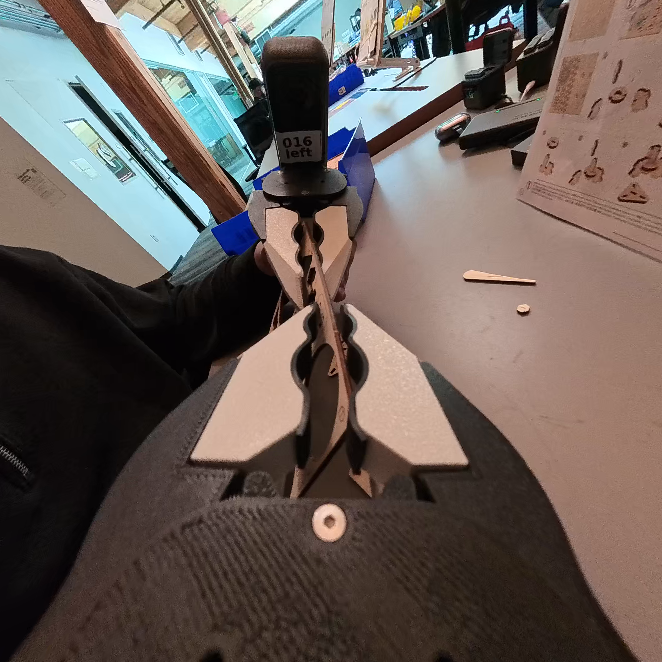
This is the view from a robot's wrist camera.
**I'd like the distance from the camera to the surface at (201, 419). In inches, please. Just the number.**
2.9

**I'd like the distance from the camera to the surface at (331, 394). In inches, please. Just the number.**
10.3

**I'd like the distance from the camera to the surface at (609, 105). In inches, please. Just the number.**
8.1

